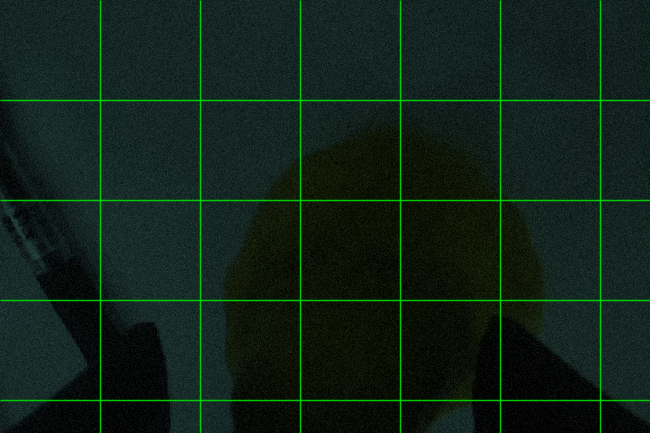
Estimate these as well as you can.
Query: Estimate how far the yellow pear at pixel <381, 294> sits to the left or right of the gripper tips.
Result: 0.5 inches right
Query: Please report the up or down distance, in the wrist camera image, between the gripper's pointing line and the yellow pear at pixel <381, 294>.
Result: 0.4 inches up
